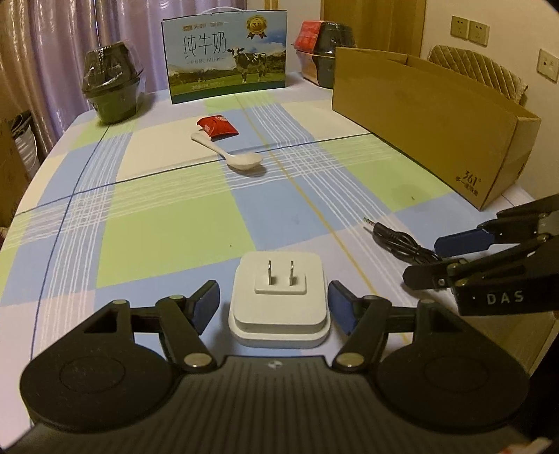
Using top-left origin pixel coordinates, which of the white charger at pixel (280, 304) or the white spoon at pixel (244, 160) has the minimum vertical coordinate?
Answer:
The white spoon
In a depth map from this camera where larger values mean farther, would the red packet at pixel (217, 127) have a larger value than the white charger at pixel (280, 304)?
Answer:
Yes
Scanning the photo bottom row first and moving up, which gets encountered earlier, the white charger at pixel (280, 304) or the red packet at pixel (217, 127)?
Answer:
The white charger
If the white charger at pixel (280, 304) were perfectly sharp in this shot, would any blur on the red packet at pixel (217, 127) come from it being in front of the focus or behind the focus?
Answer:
Behind the focus
